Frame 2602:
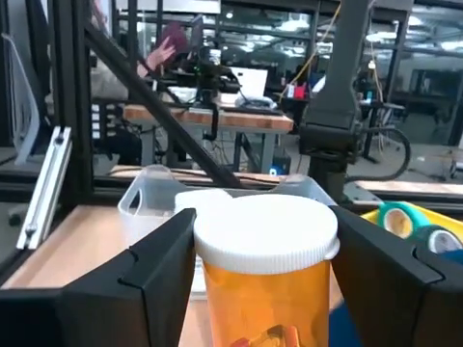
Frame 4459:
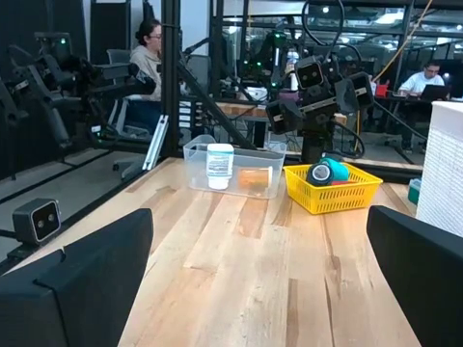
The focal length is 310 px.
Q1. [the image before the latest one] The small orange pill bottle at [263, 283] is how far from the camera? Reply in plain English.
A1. About 83 millimeters.

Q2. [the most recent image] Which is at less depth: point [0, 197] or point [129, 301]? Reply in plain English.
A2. It's point [129, 301].

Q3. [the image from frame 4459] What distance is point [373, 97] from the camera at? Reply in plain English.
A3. It's roughly 544 millimeters from the lens.

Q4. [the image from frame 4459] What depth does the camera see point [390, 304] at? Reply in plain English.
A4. Point [390, 304] sits about 348 millimeters away.

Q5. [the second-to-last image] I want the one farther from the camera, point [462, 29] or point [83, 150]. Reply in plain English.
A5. I think point [462, 29].

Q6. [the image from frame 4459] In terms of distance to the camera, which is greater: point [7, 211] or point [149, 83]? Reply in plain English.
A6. Point [7, 211] is deeper.

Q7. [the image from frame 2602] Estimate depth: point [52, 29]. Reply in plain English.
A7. Close to 357 millimeters.

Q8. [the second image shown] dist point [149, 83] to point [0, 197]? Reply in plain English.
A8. Roughly 2114 millimeters in a straight line.

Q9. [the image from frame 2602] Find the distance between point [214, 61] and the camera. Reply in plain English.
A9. That's 1332 millimeters.

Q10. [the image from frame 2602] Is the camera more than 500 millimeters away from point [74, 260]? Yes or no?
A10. No

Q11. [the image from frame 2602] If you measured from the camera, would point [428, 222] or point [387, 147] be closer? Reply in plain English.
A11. It looks like point [428, 222] is nearer.

